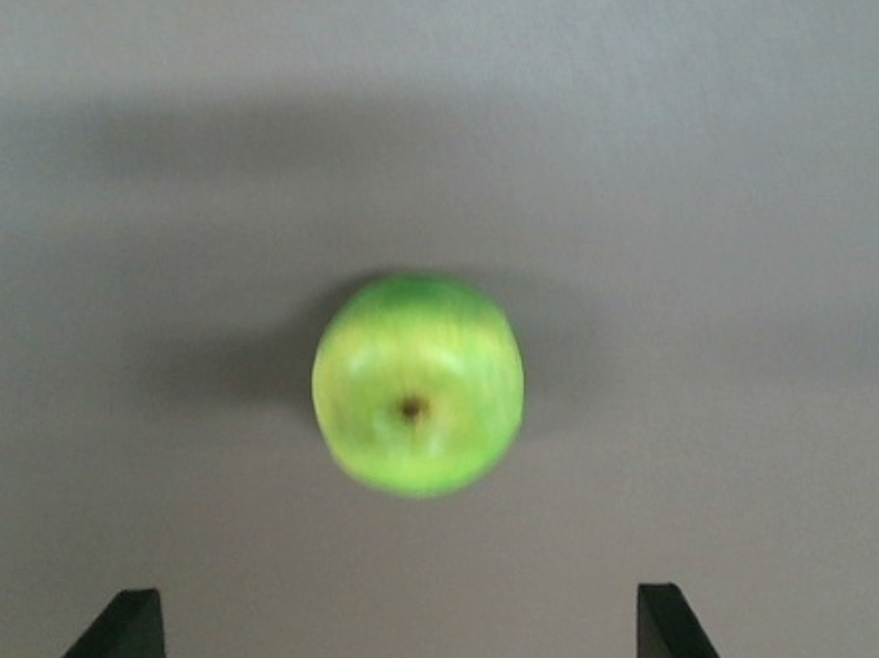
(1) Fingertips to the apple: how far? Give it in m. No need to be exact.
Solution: 0.12
